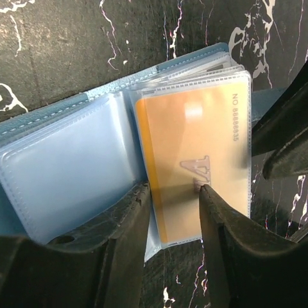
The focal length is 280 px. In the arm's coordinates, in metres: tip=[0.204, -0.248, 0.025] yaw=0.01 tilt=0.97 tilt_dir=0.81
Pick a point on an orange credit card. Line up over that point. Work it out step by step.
Orange credit card: pixel (193, 141)
Where the gripper would land: (173, 189)
Offset right in the picture ≈ 0.004 m
Offset up in the picture ≈ 0.027 m
Picture right, in the arm's axes = (cos(yaw), sin(yaw)) = (cos(0.01), sin(0.01)) = (1.000, 0.010)
Picture up, in the arm's axes = (-sin(yaw), cos(yaw)) = (-0.010, 1.000)
Move = offset right × picture right + offset up × picture up = 0.004 × (1.000, 0.010) + 0.027 × (-0.010, 1.000) = (0.004, 0.027) m
Target = tip + move = (0.204, -0.248) + (0.004, 0.027) = (0.208, -0.221) m
Distance to move = √(0.004² + 0.027²) = 0.027 m
Already lined up (within 0.02 m)? 0.027 ≥ 0.02, so no
